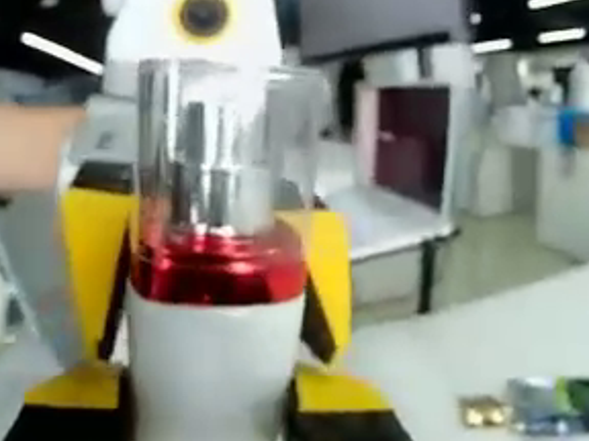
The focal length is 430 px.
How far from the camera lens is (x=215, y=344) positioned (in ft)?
0.273

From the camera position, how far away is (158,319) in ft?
0.273

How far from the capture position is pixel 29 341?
30.8 cm

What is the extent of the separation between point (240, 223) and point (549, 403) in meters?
0.529

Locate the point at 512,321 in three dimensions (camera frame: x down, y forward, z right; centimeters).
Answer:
(17.4, 64.6, 36.6)

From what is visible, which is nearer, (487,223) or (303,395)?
(303,395)

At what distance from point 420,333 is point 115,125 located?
0.587m

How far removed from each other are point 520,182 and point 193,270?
381.6 centimetres

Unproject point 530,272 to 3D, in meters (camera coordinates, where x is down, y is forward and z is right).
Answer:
(0.366, 2.471, 1.517)

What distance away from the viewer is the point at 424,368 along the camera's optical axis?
0.556 m

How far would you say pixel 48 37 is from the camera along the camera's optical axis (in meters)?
4.116

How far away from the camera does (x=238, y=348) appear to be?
85 millimetres

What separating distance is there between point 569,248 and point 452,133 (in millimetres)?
2497

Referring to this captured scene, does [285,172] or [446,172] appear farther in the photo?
[446,172]

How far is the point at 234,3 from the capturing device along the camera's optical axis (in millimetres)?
166

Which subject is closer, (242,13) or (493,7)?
(242,13)

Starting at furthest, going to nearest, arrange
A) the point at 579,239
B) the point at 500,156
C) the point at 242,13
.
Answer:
the point at 500,156, the point at 579,239, the point at 242,13

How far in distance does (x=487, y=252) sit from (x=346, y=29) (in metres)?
2.530

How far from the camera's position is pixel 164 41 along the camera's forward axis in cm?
16.7

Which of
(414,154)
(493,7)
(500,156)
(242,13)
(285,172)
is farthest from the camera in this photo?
(493,7)

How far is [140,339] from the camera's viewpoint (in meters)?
0.088

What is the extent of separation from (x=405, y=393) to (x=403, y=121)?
1.620 ft

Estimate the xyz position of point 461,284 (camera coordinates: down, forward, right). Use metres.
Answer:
(0.399, 2.454, 1.004)
